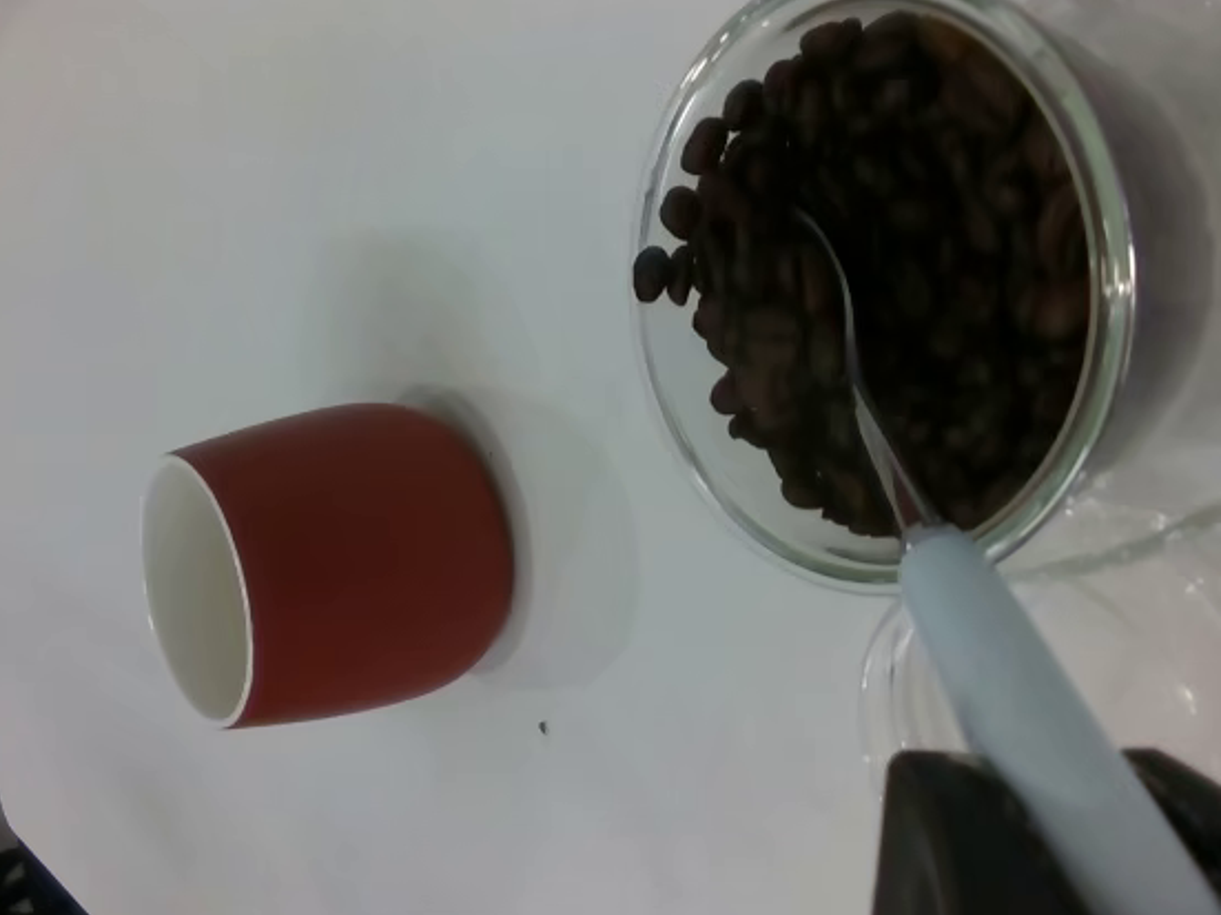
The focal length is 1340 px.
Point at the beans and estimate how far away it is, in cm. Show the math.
Position in the image: (911, 249)
Opposite edges: (741, 82), (1036, 470)
Span in the image = √((1036 − 741)² + (470 − 82)²) = 487 px
Actual span ≈ 7.5 cm
Depth = focal length × actual span ÷ span in the image = 1340 × 7.5 ÷ 487 = 20.6 cm
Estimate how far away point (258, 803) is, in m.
0.604
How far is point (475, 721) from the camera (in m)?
0.442
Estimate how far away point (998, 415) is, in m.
0.191
